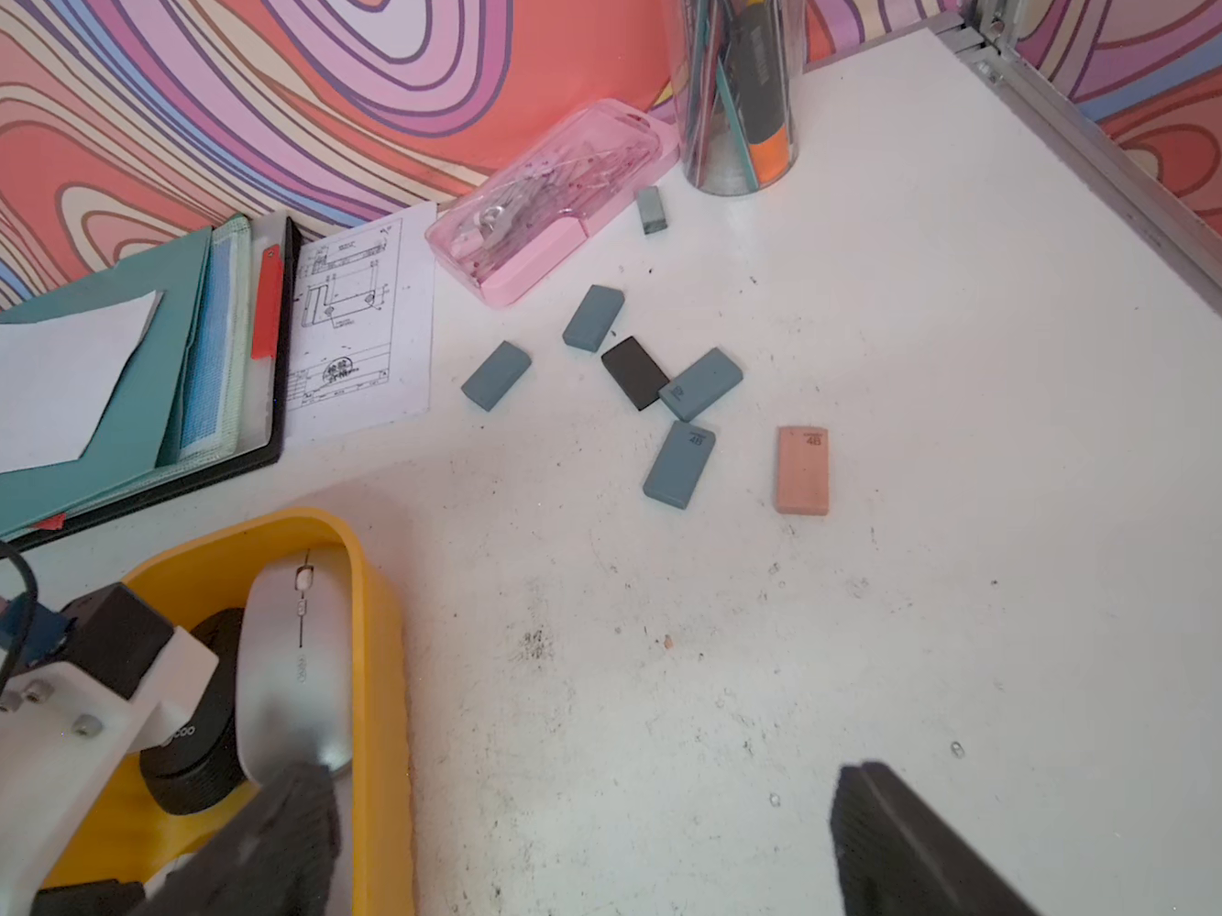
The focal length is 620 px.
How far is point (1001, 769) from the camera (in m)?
0.258
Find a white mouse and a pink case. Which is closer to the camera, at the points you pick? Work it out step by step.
White mouse: at (291, 672), depth ~ 28.6 cm
Pink case: at (536, 210), depth ~ 48.1 cm
Depths: 28.6 < 48.1
Closer: white mouse
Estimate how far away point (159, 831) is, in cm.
32.4
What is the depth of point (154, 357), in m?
0.464
